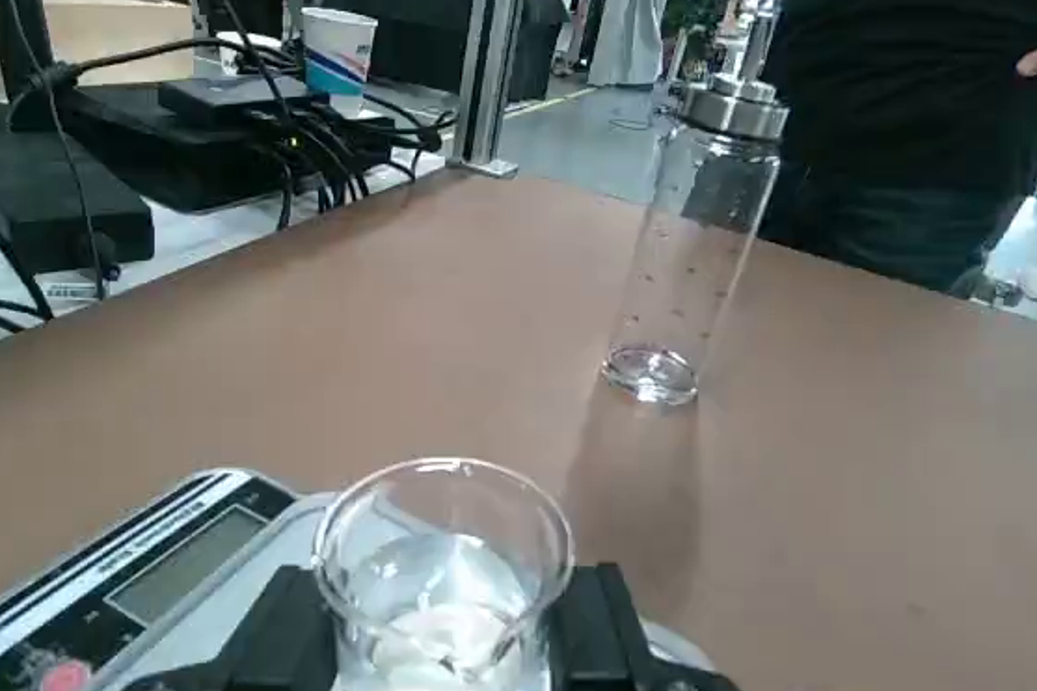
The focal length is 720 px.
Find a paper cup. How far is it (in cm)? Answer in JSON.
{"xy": [341, 60], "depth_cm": 67.1}
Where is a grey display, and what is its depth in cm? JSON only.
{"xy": [192, 565], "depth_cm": 23.3}
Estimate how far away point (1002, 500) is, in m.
0.382
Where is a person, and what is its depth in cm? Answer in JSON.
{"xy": [918, 81], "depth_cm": 74.8}
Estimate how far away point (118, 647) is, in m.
0.203
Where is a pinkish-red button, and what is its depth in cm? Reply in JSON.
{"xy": [67, 677], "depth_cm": 19.2}
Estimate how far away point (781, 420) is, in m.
0.417
